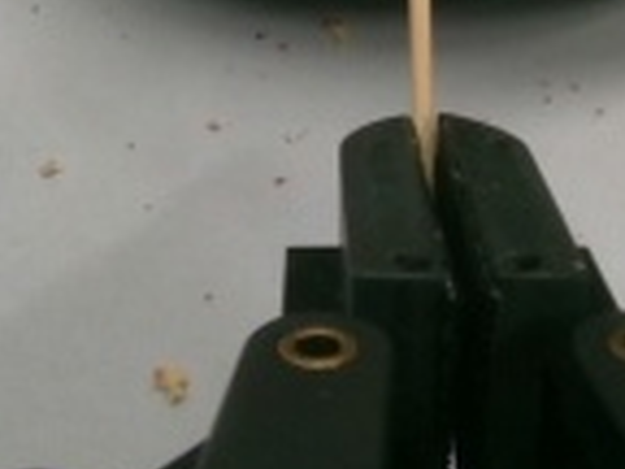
Operator: Let me know the depth of pixel (379,323). No need to be exact. Don't use digits.
Robot: Eight centimetres
Operator: Along the optical axis, what's the offset from pixel (583,397) to pixel (10,410)? No need to be exact. Don't use digits.
Robot: Six centimetres
Operator: What's the spatial distance between pixel (379,323) and pixel (583,397)? No need to be exact. Don't use digits.
Robot: Two centimetres
Operator: Which is the far one, pixel (132,275) or pixel (332,362)?
Robot: Pixel (132,275)
